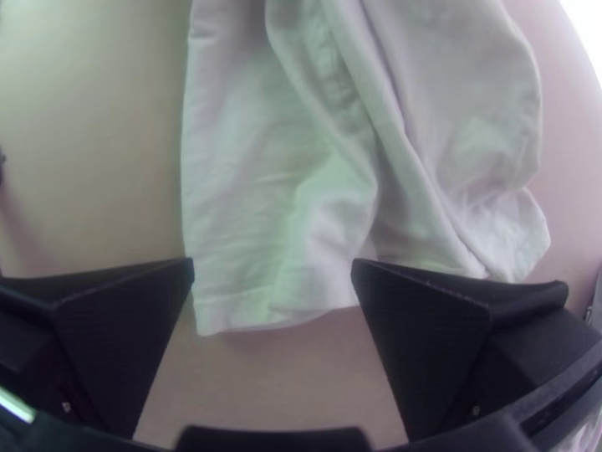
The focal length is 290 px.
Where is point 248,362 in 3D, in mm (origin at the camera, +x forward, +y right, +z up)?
(170, -32, -89)

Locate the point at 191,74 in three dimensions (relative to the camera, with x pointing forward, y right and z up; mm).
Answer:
(147, -65, 90)

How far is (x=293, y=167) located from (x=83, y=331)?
0.13 metres

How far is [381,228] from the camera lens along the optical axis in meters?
0.17

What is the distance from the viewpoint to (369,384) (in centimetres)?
18.0

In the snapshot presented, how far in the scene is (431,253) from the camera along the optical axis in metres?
0.15

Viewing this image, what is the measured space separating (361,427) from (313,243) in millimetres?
169

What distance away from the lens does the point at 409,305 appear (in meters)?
0.08

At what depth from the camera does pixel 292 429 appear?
17.8cm

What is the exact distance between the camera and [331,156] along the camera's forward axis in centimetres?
15.6

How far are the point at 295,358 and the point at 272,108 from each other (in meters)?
0.16

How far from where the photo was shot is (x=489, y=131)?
0.536 feet

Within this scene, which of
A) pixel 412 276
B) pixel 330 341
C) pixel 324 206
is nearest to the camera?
pixel 412 276

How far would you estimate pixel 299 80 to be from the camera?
14.8 centimetres

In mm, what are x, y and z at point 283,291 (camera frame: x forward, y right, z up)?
(132, -8, -31)

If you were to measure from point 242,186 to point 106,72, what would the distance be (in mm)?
131

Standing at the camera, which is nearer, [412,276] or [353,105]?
[412,276]

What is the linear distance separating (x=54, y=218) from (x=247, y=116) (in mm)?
157

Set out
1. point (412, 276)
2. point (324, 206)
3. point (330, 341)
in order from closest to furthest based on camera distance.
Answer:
1. point (412, 276)
2. point (324, 206)
3. point (330, 341)

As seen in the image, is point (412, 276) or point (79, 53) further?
point (79, 53)

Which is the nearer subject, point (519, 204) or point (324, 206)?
point (324, 206)

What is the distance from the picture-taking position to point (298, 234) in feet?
0.44

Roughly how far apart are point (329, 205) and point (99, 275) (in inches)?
3.98
